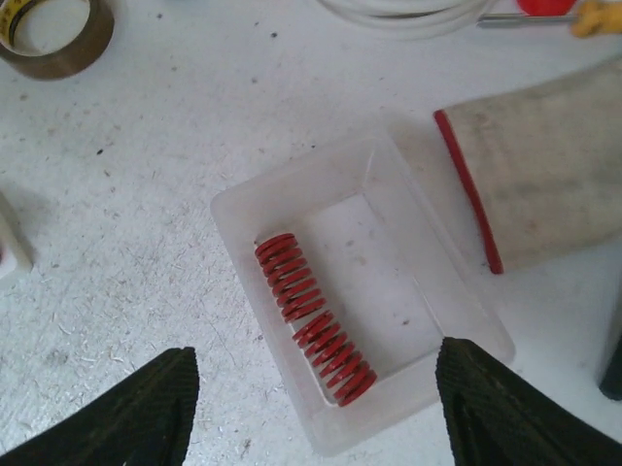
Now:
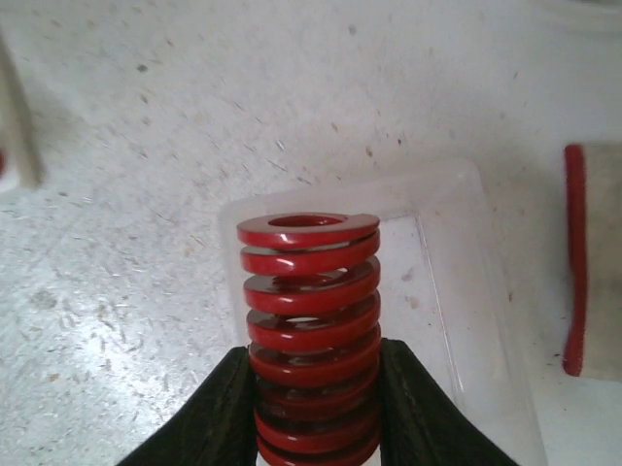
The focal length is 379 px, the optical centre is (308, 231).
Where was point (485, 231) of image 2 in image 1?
[398, 190]
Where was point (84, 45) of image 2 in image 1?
[49, 148]
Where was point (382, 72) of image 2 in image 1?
[285, 103]
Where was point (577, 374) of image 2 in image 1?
[502, 271]
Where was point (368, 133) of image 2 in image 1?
[288, 147]
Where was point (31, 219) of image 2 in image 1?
[32, 295]
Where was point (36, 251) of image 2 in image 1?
[41, 320]
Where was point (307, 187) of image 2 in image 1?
[253, 200]
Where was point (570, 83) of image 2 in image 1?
[421, 72]
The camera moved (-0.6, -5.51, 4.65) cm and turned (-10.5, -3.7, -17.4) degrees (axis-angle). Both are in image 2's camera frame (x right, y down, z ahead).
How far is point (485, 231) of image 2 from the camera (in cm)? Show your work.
Same point in image 1: (398, 190)
Lens distortion: small
Without the rotation = (398, 190) rotated by (10.5, 3.7, 17.4) degrees = (447, 152)
Parallax in y = 152 - 231 = -79 px
Pixels from centre = 152 - 231 = -79 px
Depth = (focal length × move down - pixels from centre × move ahead) / parallax = (379 × (-5.51) - (-79) × 4.65) / (-79) = (-2088.29 - (-367.35)) / (-79) = -1720.94 / (-79) = 21.8 cm
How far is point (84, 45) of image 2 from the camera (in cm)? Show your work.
Same point in image 1: (49, 148)
Lens distortion: small
Without the rotation = (49, 148) rotated by (10.5, 3.7, 17.4) degrees = (113, 2)
Parallax in y = 2 - 45 = -43 px
Pixels from centre = 2 - 231 = -229 px
Depth = (focal length × move down - pixels from centre × move ahead) / parallax = (379 × (-5.51) - (-229) × 4.65) / (-43) = (-2088.29 - (-1064.85)) / (-43) = -1023.44 / (-43) = 23.8 cm
